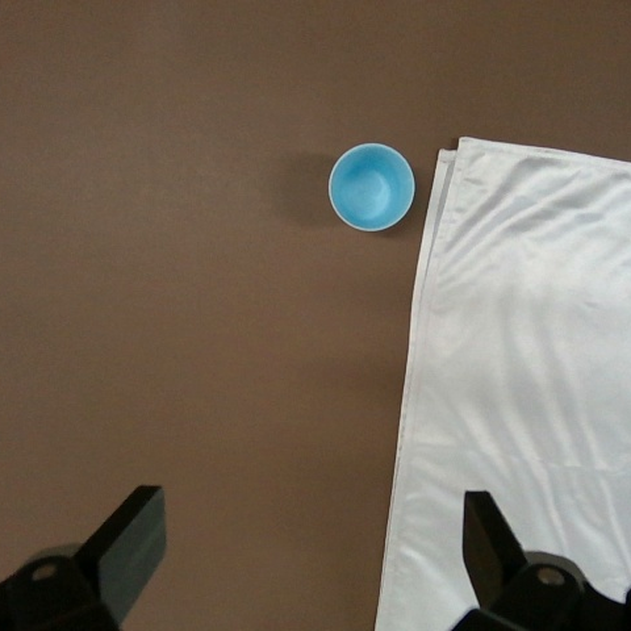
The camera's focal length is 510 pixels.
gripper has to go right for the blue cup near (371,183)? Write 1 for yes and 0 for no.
1
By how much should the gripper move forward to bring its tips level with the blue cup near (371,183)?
38.4 centimetres
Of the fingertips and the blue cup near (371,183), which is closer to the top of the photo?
the blue cup near (371,183)
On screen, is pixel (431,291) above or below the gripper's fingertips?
above
